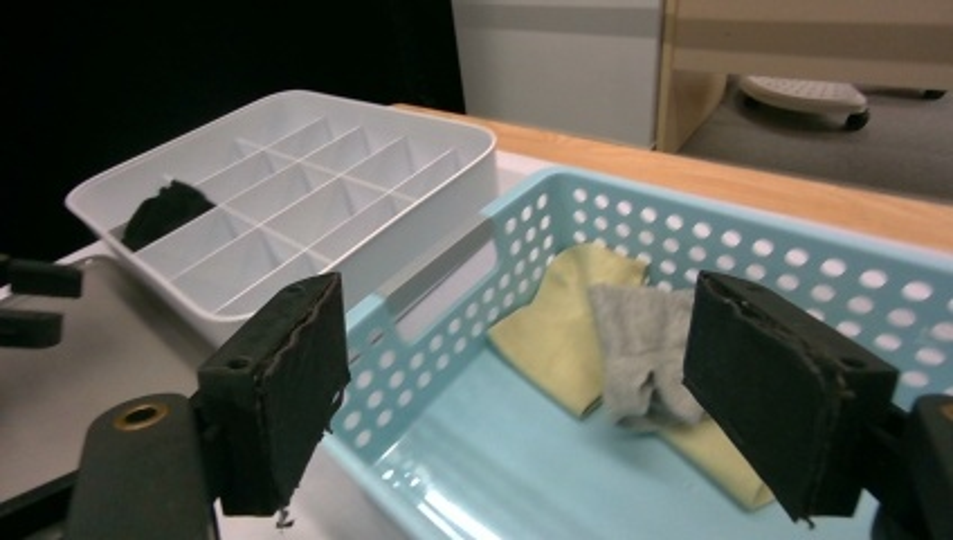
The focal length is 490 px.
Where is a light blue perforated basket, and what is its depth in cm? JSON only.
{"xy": [468, 455], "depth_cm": 25.4}
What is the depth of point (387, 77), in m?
1.53
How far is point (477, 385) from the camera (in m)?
0.29
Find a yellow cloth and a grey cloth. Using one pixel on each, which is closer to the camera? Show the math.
Yellow cloth: pixel (702, 444), depth ≈ 22.8 cm
Grey cloth: pixel (639, 313), depth ≈ 26.1 cm
Depths: 22.8 < 26.1
Closer to the camera: yellow cloth
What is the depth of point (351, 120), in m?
0.48
